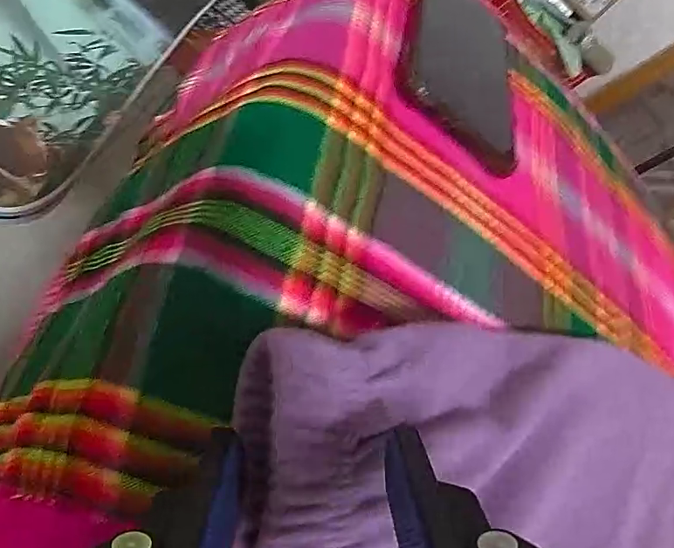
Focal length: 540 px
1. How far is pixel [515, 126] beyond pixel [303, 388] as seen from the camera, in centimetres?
17.8 cm
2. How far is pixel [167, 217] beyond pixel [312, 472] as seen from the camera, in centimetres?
3.4 cm
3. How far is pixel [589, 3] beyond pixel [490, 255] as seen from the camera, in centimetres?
73.0 cm
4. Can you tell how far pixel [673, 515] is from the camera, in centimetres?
24.9 cm
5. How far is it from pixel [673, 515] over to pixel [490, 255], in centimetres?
20.0 cm
